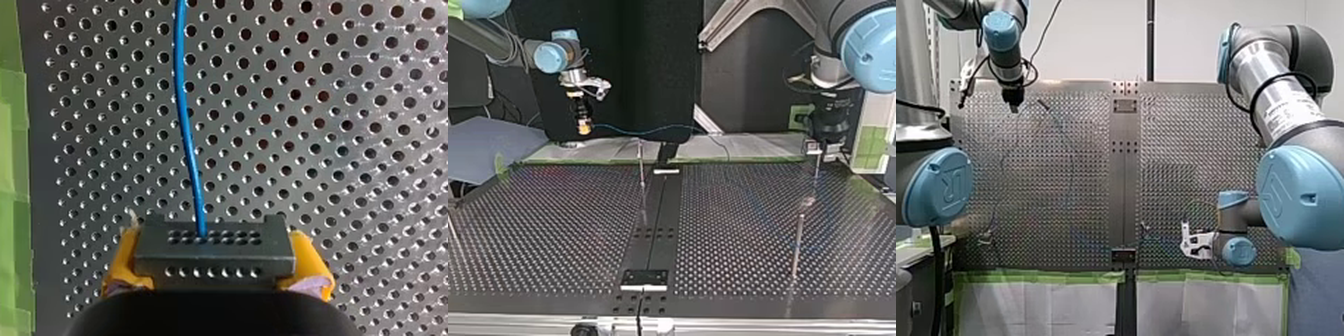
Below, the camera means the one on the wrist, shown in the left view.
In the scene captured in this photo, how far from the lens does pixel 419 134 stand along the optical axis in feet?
1.083

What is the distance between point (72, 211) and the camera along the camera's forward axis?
0.390 m

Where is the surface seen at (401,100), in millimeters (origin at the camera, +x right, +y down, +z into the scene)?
(127, -48, 324)

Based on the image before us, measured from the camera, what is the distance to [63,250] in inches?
15.82

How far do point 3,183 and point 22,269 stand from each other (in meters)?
0.087

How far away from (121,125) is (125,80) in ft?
0.121

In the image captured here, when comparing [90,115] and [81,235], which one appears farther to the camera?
[81,235]

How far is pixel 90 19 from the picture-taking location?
33.0 centimetres

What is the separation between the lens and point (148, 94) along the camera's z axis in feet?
1.133

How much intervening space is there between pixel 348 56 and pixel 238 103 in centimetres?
8.5

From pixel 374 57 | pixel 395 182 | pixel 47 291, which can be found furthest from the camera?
pixel 47 291

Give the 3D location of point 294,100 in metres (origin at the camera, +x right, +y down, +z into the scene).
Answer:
(0.053, -0.050, 0.334)

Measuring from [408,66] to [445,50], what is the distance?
25 millimetres

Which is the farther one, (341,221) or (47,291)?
(47,291)

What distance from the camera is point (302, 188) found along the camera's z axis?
1.163 feet

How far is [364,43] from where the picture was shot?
1.038 ft

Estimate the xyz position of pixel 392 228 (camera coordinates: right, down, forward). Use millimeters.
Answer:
(134, 48, 357)

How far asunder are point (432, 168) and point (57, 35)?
0.982 feet

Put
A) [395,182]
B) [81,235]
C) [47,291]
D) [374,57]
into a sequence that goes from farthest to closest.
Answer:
[47,291]
[81,235]
[395,182]
[374,57]

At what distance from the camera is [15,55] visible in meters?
0.346

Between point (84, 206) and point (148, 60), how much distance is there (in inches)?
5.63

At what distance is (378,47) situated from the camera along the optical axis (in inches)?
12.35
